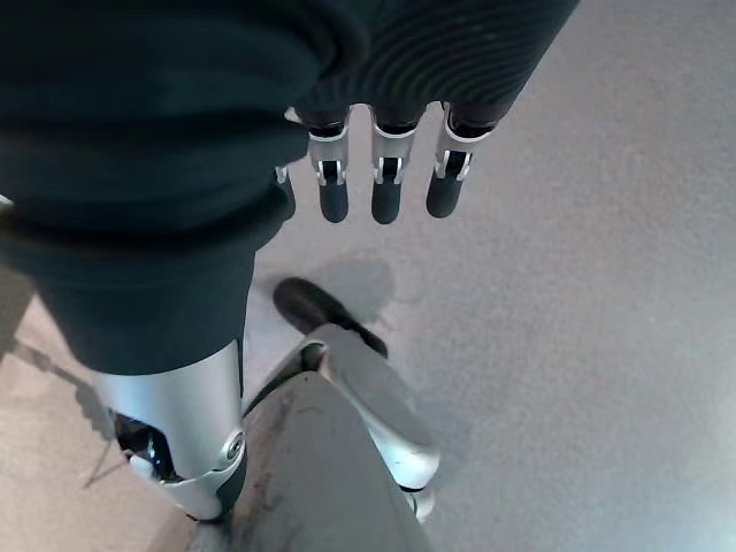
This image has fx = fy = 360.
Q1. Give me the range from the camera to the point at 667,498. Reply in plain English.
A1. Maybe 0.532 m.

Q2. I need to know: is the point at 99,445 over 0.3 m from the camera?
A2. yes

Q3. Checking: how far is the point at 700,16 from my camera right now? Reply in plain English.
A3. The depth is 0.578 m.

